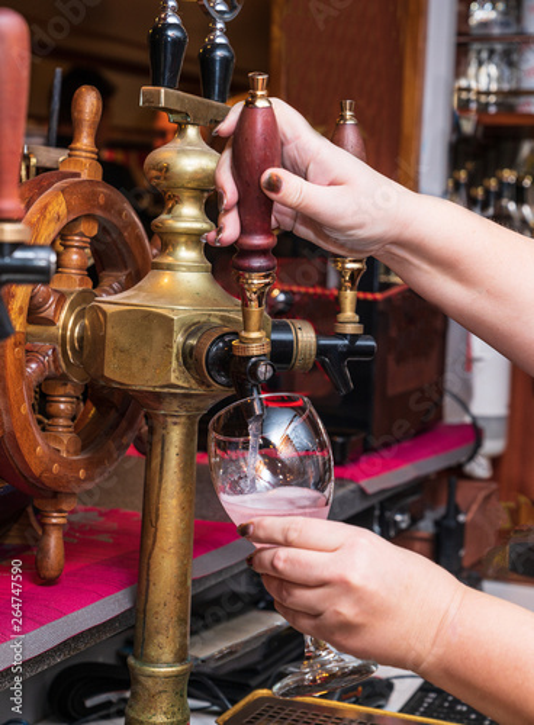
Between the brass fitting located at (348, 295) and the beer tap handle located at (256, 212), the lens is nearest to the beer tap handle.
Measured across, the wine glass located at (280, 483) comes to 71 millimetres.
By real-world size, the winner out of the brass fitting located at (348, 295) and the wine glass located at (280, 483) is the wine glass.
